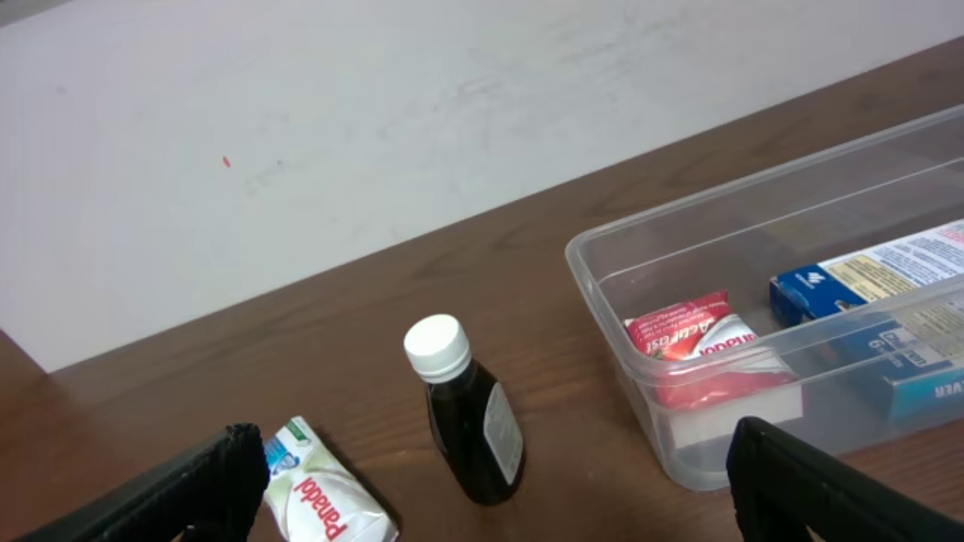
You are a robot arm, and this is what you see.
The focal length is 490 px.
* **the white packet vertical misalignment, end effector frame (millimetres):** down by 168
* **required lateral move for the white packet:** left
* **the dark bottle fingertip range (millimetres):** 165
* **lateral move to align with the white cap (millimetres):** left by 23
